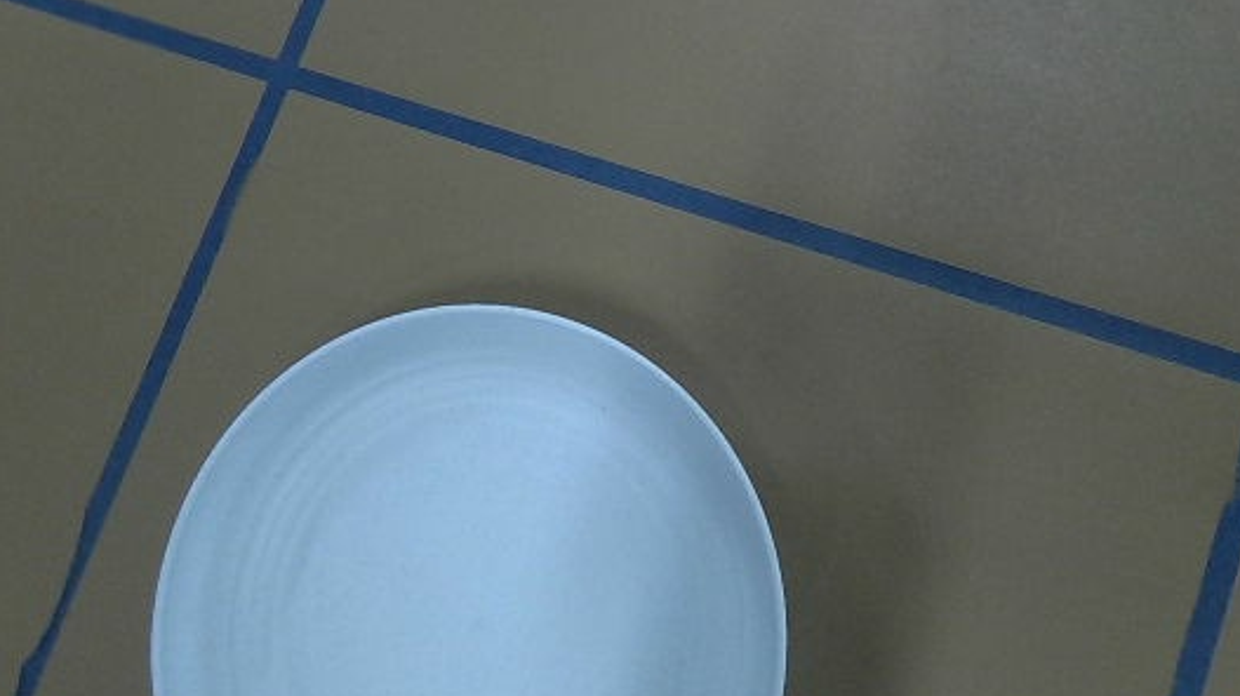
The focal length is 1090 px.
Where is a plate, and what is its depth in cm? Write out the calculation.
Location: (467, 619)
Edge pixels: (158, 591), (782, 591)
Size in the image = 782 − 158 = 624 px
True size ≈ 22.8 cm
Distance from the camera = focal length × true size / size in the image = 1090 × 22.8 / 624 = 39.8 cm
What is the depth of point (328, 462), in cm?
40.9
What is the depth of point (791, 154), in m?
0.417
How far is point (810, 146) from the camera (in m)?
0.417
